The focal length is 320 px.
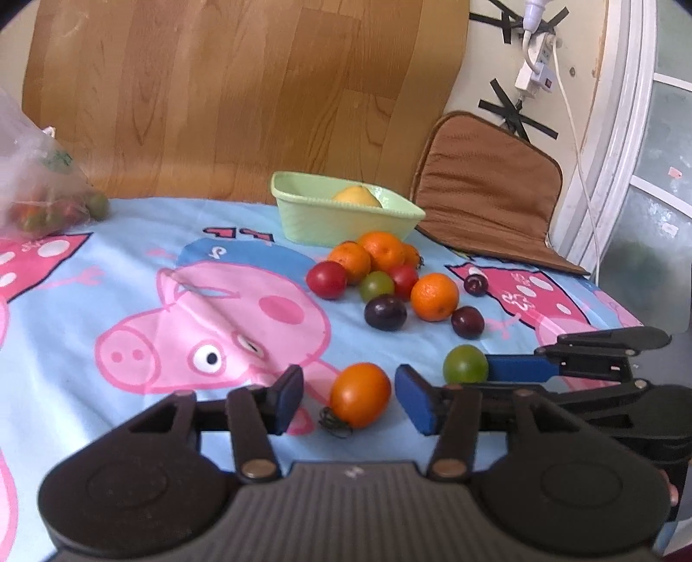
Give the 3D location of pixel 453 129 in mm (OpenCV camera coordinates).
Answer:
(169, -289, 481)

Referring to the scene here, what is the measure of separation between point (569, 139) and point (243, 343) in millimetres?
774

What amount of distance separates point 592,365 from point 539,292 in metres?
0.239

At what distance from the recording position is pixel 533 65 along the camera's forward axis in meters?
0.376

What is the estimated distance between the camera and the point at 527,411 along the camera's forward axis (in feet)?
0.268

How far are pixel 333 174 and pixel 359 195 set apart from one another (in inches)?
7.49

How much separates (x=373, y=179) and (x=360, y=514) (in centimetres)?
52.9

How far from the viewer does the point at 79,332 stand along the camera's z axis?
5.74 inches

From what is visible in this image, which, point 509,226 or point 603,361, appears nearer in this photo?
point 603,361

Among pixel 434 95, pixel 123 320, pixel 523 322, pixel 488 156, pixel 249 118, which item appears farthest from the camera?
pixel 488 156

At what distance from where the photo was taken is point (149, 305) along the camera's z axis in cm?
18.6

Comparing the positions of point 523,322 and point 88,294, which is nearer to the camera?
point 88,294

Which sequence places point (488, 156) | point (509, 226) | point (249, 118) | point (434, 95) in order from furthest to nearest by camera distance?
point (509, 226)
point (488, 156)
point (434, 95)
point (249, 118)

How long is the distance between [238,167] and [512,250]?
456mm

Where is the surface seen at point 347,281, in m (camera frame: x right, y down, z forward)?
(-0.006, -0.013, 0.264)

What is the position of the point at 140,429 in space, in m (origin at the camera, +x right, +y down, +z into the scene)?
(-0.058, 0.036, 0.068)

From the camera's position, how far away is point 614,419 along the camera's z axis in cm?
9.8

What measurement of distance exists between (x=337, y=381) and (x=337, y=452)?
34mm

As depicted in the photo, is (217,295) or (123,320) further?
(217,295)

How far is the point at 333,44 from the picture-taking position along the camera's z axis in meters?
0.358

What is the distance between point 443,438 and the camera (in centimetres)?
7.3

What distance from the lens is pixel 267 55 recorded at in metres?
0.350

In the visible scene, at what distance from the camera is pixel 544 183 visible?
1.910 feet
